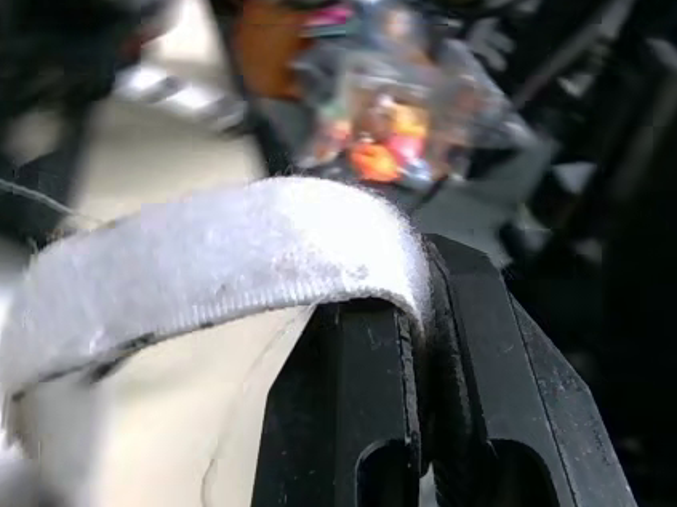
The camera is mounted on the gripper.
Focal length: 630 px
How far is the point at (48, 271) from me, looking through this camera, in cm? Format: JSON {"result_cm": 7.1}
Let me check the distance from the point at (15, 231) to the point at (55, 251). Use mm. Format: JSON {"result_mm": 119}
